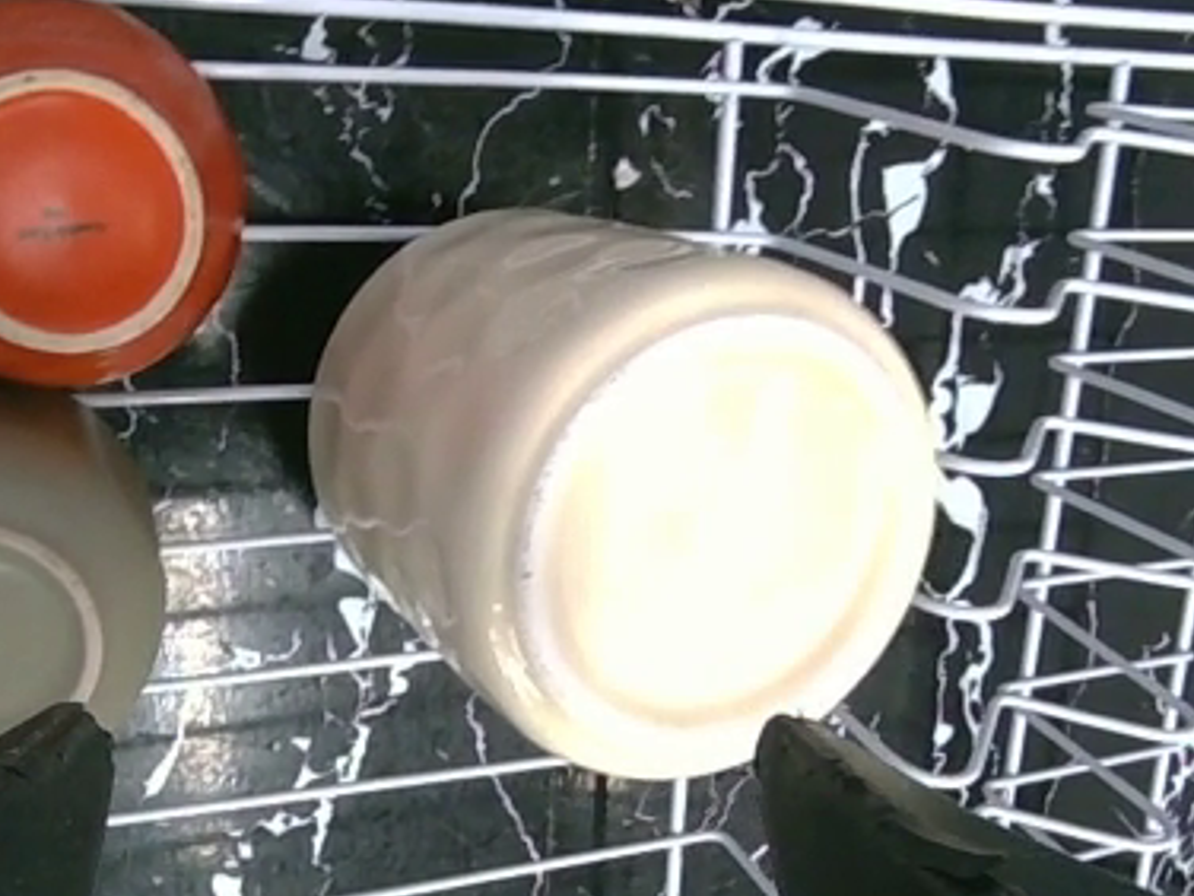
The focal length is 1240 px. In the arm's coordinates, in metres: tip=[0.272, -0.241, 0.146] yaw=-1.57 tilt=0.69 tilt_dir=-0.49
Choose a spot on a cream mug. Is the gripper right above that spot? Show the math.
Cream mug: at (623, 459)
Where the gripper would land: (219, 506)
Gap right in the picture: about 0.037 m
Gap up in the picture: about 0.027 m
Picture right, in the arm's axes = (cos(yaw), sin(yaw)) = (cos(-1.57), sin(-1.57)) = (0.001, -1.000)
Picture up, in the arm's axes = (-sin(yaw), cos(yaw)) = (1.000, 0.001)
Move = gap right * picture right + gap up * picture up = 0.037 * (0.001, -1.000) + 0.027 * (1.000, 0.001) = (0.027, -0.037) m
Goal = tip + move = (0.272, -0.241) + (0.027, -0.037) = (0.299, -0.278) m
Distance to move = sqrt(0.027^2 + (-0.037)^2) = 0.046 m
Lined up (within 0.02 m)? 0.046 >= 0.02, so no
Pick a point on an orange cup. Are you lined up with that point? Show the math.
Orange cup: at (39, 179)
Where the gripper would land: (219, 506)
Gap right in the picture: about -0.038 m
Gap up in the picture: about 0.065 m
Picture right, in the arm's axes = (cos(yaw), sin(yaw)) = (cos(-1.57), sin(-1.57)) = (0.001, -1.000)
Picture up, in the arm's axes = (-sin(yaw), cos(yaw)) = (1.000, 0.001)
Move = gap right * picture right + gap up * picture up = -0.038 * (0.001, -1.000) + 0.065 * (1.000, 0.001) = (0.065, 0.038) m
Goal = tip + move = (0.272, -0.241) + (0.065, 0.038) = (0.337, -0.203) m
Distance to move = sqrt(0.065^2 + 0.038^2) = 0.075 m
Lined up (within 0.02 m)? 0.075 >= 0.02, so no
